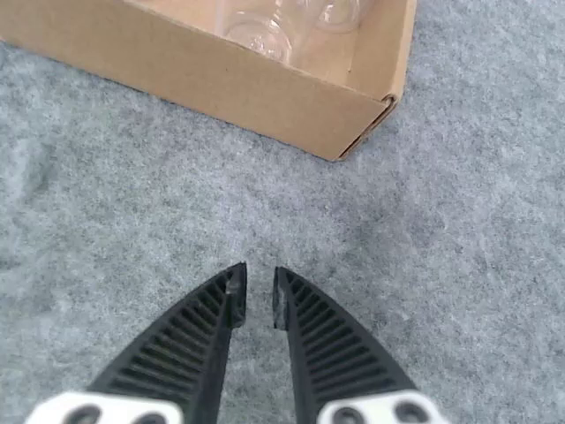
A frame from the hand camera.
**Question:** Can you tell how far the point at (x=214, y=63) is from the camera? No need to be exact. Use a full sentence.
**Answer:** Relative to the camera, the point at (x=214, y=63) sits at a depth of 15 cm.

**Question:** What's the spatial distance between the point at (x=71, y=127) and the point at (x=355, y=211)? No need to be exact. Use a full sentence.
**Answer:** The real-world distance between the point at (x=71, y=127) and the point at (x=355, y=211) is approximately 13 cm.

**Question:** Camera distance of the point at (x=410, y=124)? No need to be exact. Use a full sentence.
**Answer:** The range from the camera to the point at (x=410, y=124) is 21 cm.

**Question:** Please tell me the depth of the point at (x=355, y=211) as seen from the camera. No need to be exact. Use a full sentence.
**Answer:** In this image, the depth of the point at (x=355, y=211) is roughly 19 cm.

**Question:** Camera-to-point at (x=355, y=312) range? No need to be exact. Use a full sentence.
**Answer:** Looking through the camera, the point at (x=355, y=312) is about 17 cm away.

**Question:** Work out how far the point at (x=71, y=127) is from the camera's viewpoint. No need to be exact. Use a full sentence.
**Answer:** Measured from the camera, the point at (x=71, y=127) is 17 cm away.

